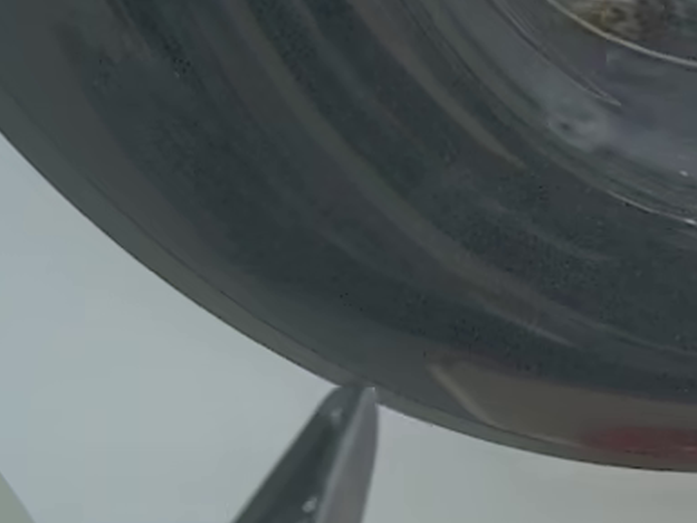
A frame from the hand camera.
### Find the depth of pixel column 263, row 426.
35.1 cm.

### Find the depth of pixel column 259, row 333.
29.0 cm.

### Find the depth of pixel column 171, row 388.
34.6 cm.

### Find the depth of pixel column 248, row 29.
23.8 cm.

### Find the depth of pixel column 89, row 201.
26.5 cm.

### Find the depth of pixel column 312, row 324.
28.3 cm.

